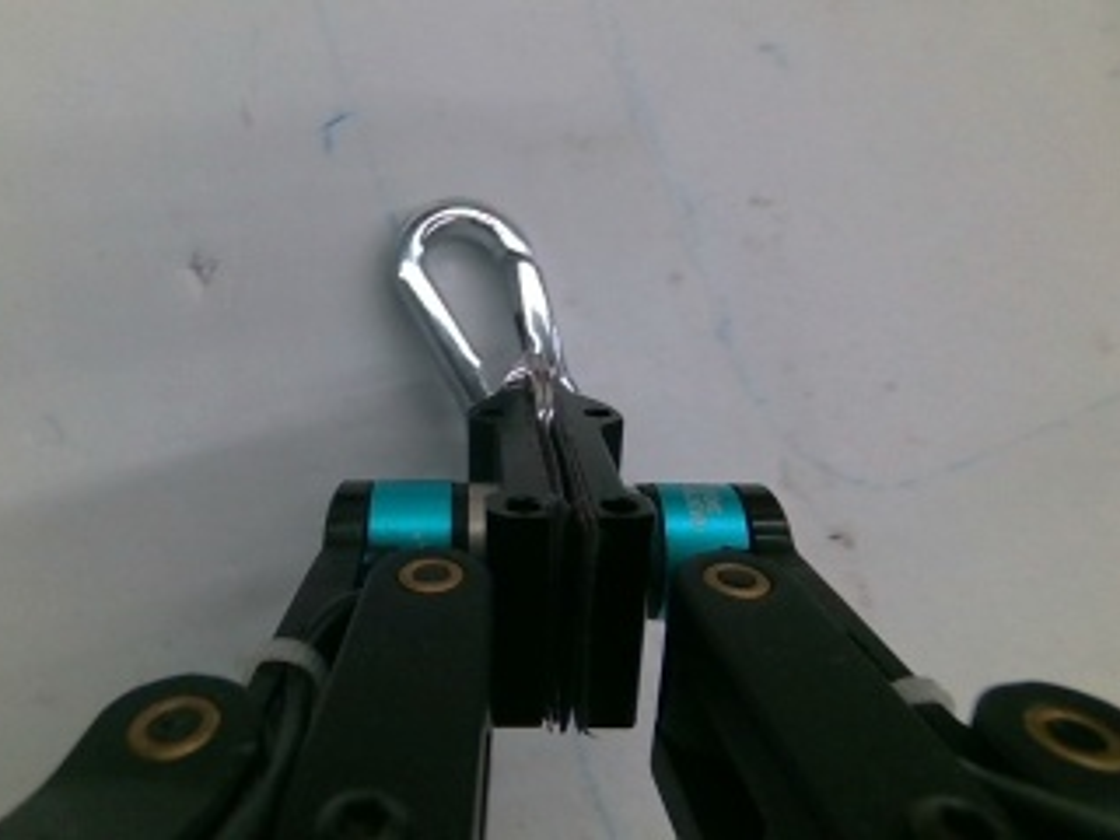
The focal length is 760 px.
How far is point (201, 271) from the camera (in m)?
0.12
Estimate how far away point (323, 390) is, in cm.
12.4
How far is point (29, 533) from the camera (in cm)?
11.0
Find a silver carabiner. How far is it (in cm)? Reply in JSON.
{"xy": [463, 218], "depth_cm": 13.4}
